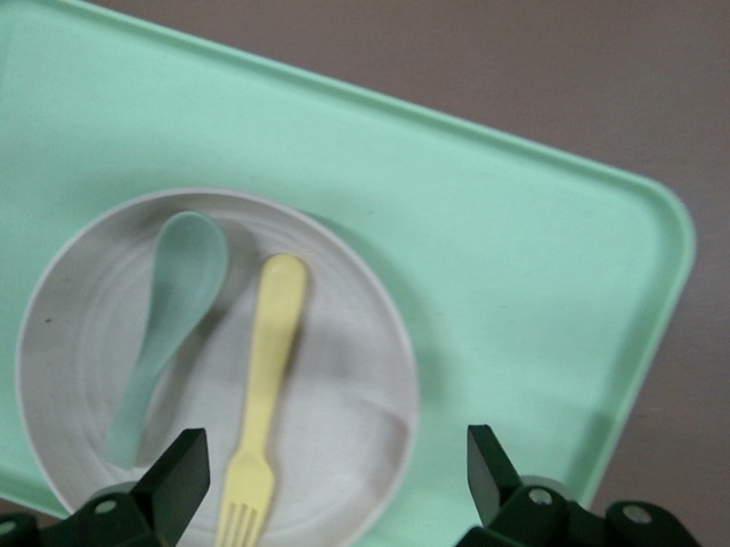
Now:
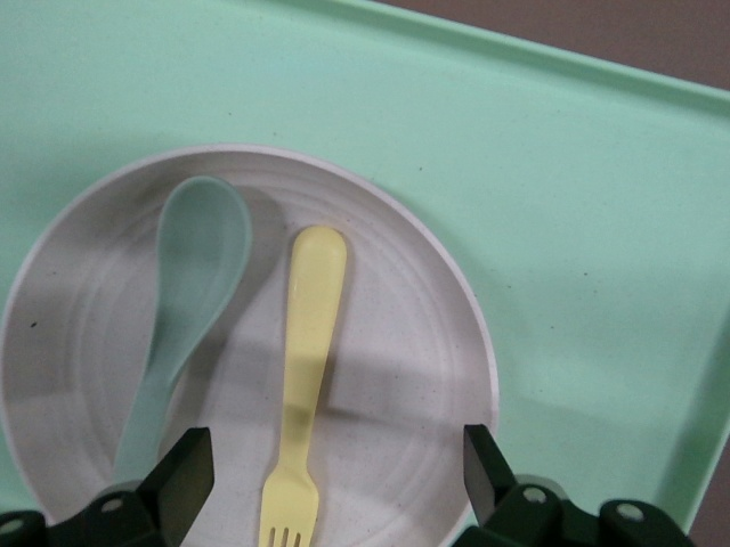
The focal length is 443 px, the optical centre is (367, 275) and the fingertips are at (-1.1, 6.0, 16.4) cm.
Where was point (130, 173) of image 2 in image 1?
[135, 205]
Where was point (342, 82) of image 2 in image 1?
[310, 139]
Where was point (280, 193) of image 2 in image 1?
[254, 226]
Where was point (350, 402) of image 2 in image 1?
[304, 397]
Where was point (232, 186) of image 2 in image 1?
[214, 220]
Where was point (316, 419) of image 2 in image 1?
[275, 411]
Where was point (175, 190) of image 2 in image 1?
[168, 221]
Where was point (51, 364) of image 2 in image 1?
[60, 354]
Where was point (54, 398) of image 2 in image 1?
[60, 382]
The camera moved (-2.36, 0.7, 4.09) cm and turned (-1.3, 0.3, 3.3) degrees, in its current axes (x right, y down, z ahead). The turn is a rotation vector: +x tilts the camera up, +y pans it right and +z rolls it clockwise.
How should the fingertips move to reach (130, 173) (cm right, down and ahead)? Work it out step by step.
Match in image 1: (135, 205)
Lens distortion: small
Without the rotation = (135, 205) rotated by (1.3, -0.3, -3.3) degrees = (127, 208)
Parallax in y = 208 - 173 = 35 px
Pixels from centre = 208 - 275 = -67 px
Depth = (focal length * move down - pixels from centre * move ahead) / parallax = (443 * 0.7 - (-67) * 4.09) / 35 = (310.1 - (-274.03)) / 35 = 584.13 / 35 = 16.7 cm
Right of the camera = (x - centre x) * depth / focal length = (130 - 367) * 16.7 / 443 = -8.9 cm
Down from the camera = (y - centre y) * depth / focal length = (173 - 275) * 16.7 / 443 = -3.8 cm
Offset = (right, down, depth) - fingertips = (-8.9, -3.8, 16.7) - (-1.1, 6.0, 16.4) = (-7.8, -9.8, 0.3) cm
Between the fingers? no
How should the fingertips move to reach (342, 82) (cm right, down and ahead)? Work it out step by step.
Match in image 1: (310, 139)
Lens distortion: small
Without the rotation = (310, 139) rotated by (1.3, -0.3, -3.3) degrees = (299, 131)
Parallax in y = 131 - 82 = 49 px
Pixels from centre = 131 - 275 = -144 px
Depth = (focal length * move down - pixels from centre * move ahead) / parallax = (443 * 0.7 - (-144) * 4.09) / 49 = (310.1 - (-588.96)) / 49 = 899.06 / 49 = 18.3 cm
Right of the camera = (x - centre x) * depth / focal length = (342 - 367) * 18.3 / 443 = -1.0 cm
Down from the camera = (y - centre y) * depth / focal length = (82 - 275) * 18.3 / 443 = -8.0 cm
Offset = (right, down, depth) - fingertips = (-1.0, -8.0, 18.3) - (-1.1, 6.0, 16.4) = (0.1, -14.0, 1.9) cm
Between the fingers? no
